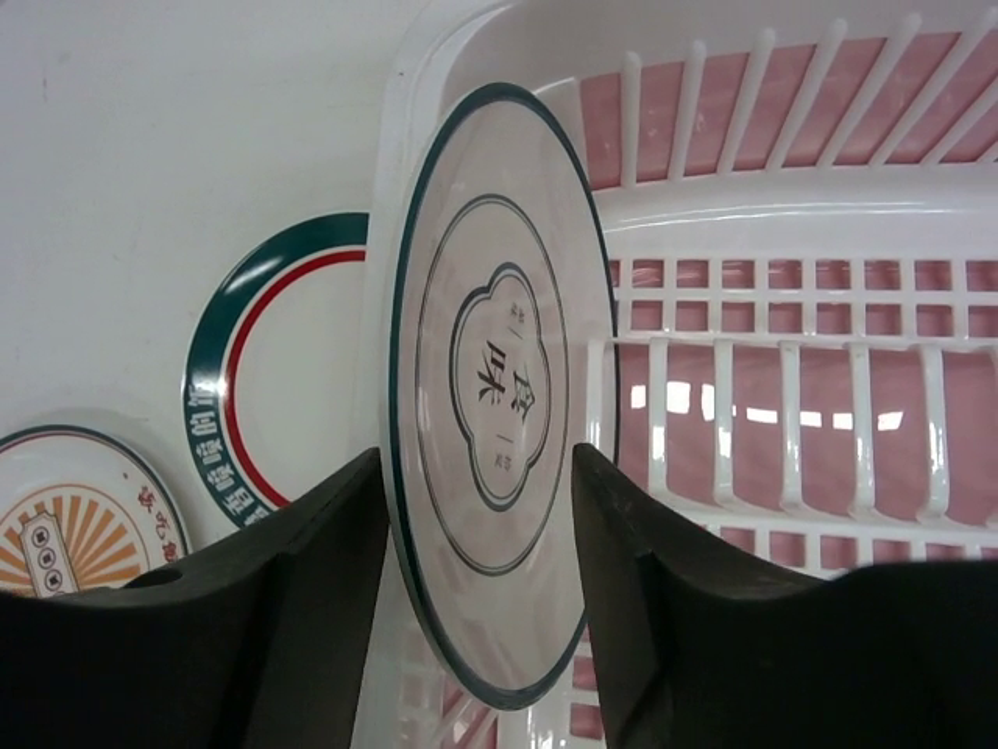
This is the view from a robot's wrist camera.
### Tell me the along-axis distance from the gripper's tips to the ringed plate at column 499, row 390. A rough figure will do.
I'd say 3cm.

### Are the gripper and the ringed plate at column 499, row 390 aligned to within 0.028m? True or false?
true

